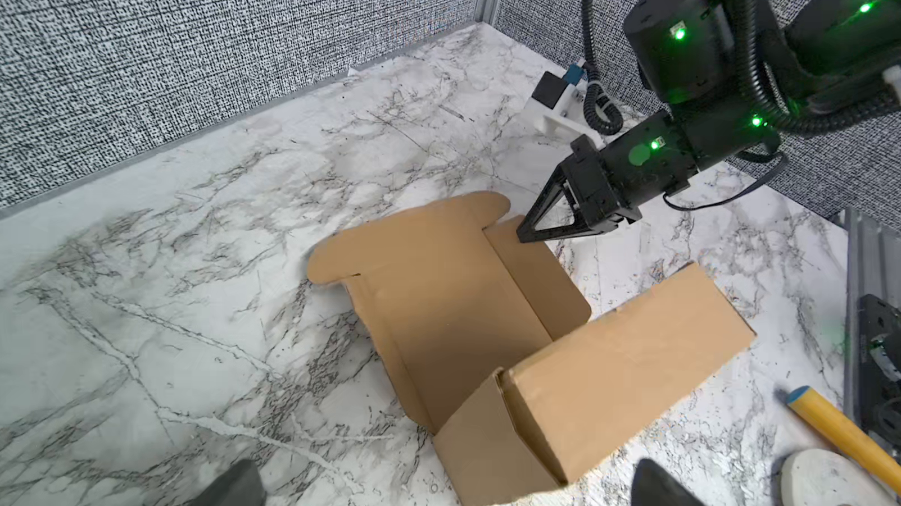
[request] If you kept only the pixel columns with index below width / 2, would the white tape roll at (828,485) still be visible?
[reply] No.
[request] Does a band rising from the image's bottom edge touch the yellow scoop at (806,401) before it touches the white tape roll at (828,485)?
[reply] No.
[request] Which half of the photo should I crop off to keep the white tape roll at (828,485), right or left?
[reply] Left.
